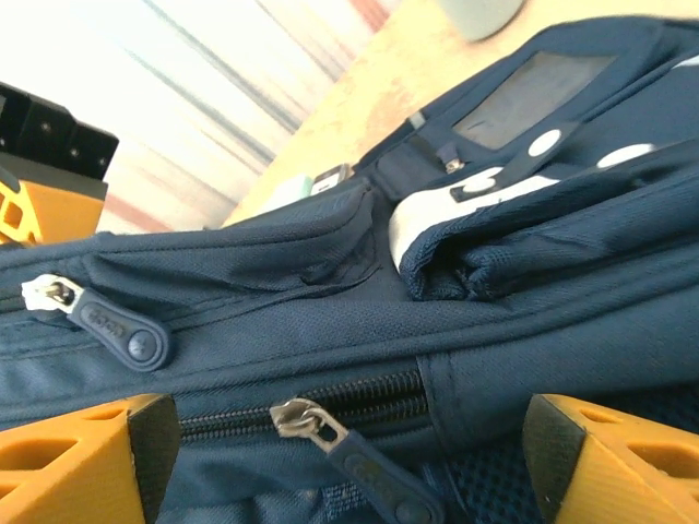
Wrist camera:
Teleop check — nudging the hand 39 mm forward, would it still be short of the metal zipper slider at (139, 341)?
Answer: No
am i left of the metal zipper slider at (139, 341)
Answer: No
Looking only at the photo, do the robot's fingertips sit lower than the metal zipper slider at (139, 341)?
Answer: Yes.
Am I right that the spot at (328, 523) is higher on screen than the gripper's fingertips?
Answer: No.
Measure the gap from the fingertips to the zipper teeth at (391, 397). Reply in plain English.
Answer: 15 mm, roughly.
